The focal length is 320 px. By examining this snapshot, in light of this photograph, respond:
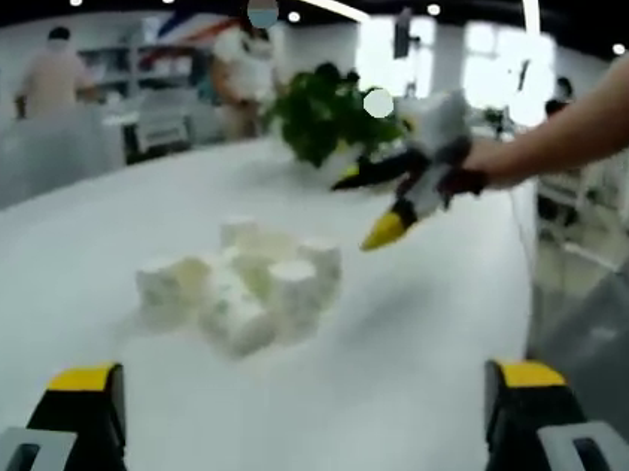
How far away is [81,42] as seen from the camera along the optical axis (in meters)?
3.159

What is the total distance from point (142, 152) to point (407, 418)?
292.3 centimetres

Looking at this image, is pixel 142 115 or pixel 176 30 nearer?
pixel 142 115

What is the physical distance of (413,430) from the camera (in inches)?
9.92

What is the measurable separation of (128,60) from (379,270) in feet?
17.461

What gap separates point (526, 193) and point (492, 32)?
4.864 m

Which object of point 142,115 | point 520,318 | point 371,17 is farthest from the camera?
point 371,17

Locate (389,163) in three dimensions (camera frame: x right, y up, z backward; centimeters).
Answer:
(9.7, 9.1, -39.0)

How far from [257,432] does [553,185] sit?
2767 mm

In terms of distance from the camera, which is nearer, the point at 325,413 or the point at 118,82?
the point at 325,413

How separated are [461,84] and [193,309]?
222.35 inches

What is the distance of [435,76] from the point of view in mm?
4791

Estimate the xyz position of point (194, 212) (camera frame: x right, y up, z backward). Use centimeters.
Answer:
(-26.2, 5.0, -66.1)

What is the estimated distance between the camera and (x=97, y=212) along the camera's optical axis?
631 mm

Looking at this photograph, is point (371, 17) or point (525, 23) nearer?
point (525, 23)

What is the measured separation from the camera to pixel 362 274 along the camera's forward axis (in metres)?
0.487

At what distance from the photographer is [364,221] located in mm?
669

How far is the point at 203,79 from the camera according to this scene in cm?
485.1

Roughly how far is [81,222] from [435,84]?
566.9 cm

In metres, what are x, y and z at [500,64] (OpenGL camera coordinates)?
(3.110, 2.778, -4.032)

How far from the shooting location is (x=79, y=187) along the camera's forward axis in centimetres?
79.7

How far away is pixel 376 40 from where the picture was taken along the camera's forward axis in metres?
4.943

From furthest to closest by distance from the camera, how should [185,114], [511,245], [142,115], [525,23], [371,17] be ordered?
[371,17]
[525,23]
[185,114]
[142,115]
[511,245]
